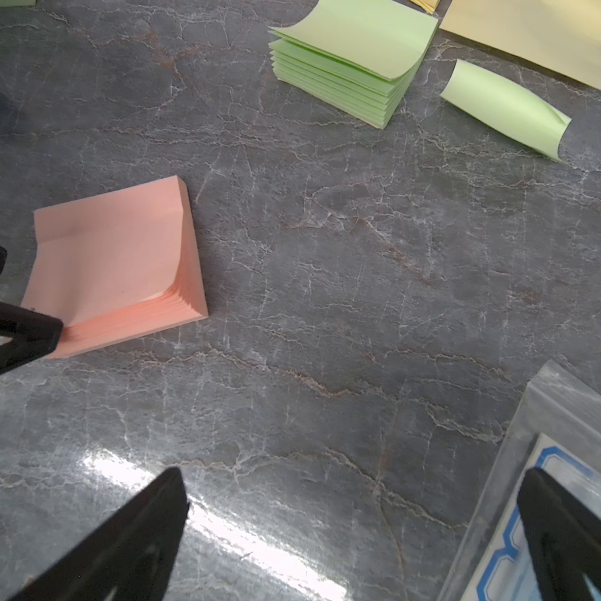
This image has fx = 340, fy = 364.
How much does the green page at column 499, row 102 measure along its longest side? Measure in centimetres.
7.6 cm.
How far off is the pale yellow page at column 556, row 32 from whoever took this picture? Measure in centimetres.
22.7 cm.
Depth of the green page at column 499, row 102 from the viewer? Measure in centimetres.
21.2 cm.
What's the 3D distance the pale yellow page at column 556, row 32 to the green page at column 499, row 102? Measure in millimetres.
71 mm.
